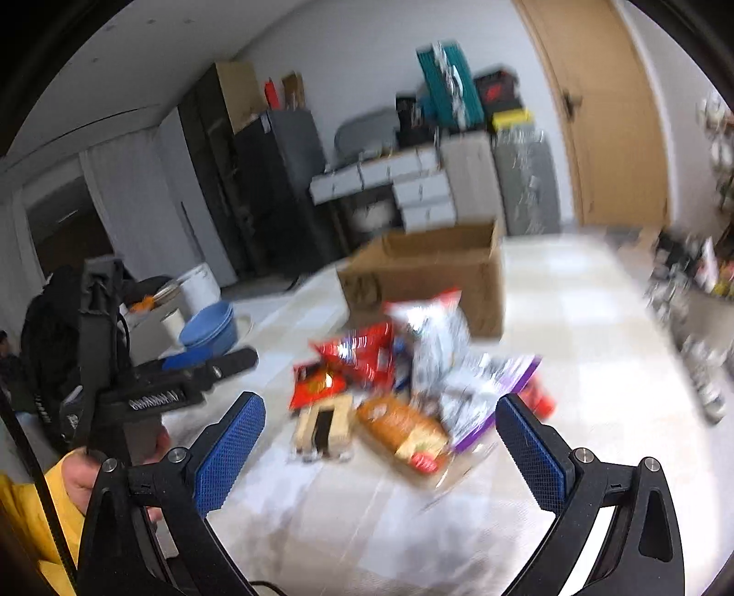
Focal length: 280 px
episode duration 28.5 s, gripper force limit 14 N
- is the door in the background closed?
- Yes, the wooden door at the back is closed.
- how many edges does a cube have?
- 12 edges
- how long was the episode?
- The episode lasted 28.5 s.
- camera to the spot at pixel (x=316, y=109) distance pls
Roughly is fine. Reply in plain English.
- The spot at pixel (x=316, y=109) sits about 223 centimeters away.
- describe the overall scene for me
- A gripper with two blue-padded fingers is reaching over a pale tabletop with a pile of packaged snacks on it. An open cardboard box sits behind the pile, and a second gripper is held by someone in yellow sleeves on the left. The background is a cluttered room with cabinets, drawers and a wooden door.
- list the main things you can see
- Snack packets, a packaged bread, an open cardboard box, a pale tabletop, two grippers, blue basins, cabinets, white drawers and a wooden door.
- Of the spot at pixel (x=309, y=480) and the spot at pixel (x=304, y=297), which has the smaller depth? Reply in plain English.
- The spot at pixel (x=309, y=480).
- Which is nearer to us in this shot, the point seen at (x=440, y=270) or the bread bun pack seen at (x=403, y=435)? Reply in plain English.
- the bread bun pack
